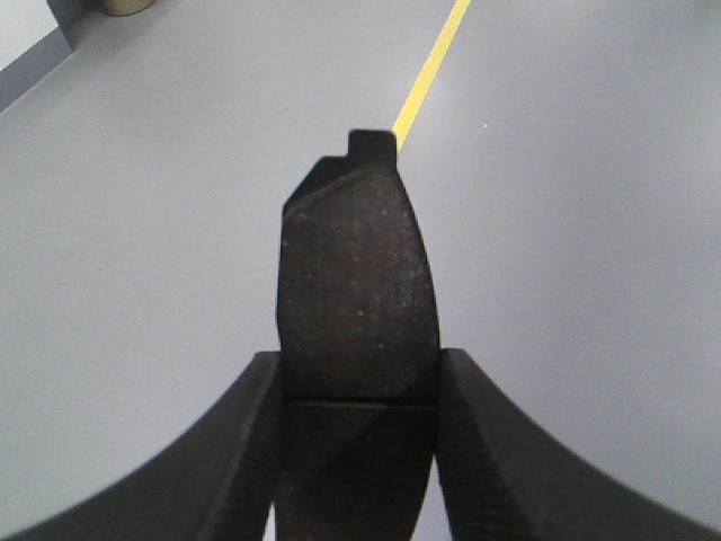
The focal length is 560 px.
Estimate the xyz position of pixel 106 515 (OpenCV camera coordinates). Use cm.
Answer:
(-3.3, 3.4, 7.3)

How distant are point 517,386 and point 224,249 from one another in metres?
0.82

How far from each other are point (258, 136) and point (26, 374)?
93.8cm

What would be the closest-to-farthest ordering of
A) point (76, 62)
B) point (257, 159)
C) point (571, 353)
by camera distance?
point (571, 353)
point (257, 159)
point (76, 62)

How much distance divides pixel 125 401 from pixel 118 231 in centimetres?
55.4

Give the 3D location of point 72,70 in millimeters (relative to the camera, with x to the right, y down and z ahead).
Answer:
(-1145, -726, 2225)

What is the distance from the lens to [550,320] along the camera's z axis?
4.084 feet

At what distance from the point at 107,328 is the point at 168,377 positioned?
0.23m

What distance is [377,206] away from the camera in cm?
11.6

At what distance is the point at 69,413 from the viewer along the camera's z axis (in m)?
1.21

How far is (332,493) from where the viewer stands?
12.1 cm

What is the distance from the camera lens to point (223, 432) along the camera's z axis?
0.09 m

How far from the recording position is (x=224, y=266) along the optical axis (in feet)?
4.75

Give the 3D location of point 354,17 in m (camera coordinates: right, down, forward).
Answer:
(-0.025, -0.948, 2.248)

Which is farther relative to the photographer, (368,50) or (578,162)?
(368,50)

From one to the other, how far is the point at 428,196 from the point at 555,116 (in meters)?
0.51

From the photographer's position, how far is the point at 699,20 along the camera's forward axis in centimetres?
196.2

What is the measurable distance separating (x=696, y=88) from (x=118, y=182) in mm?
1801

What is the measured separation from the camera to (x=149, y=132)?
6.188 ft

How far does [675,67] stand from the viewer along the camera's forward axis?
5.901ft

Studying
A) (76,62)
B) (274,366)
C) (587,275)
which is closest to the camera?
(274,366)

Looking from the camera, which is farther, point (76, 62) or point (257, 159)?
point (76, 62)

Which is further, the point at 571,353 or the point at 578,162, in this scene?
the point at 578,162
